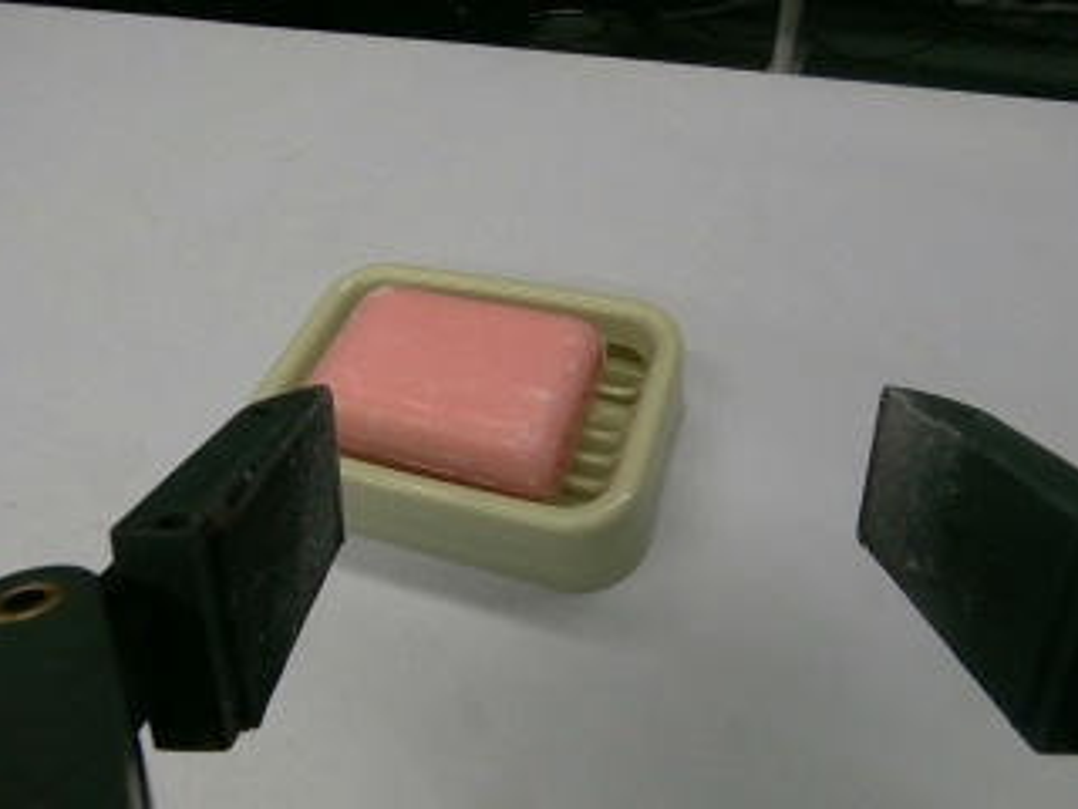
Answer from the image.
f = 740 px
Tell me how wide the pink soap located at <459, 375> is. ~5.2 cm
